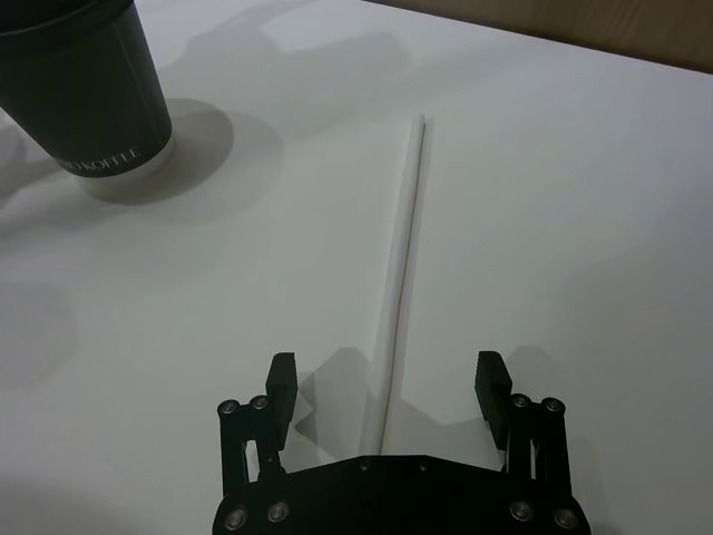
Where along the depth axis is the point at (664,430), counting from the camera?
7.0 inches

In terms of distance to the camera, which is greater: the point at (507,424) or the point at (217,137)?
the point at (217,137)

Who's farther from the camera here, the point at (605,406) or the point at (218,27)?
the point at (218,27)

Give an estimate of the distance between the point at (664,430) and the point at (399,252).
5.4 inches

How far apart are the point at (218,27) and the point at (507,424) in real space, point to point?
14.1 inches

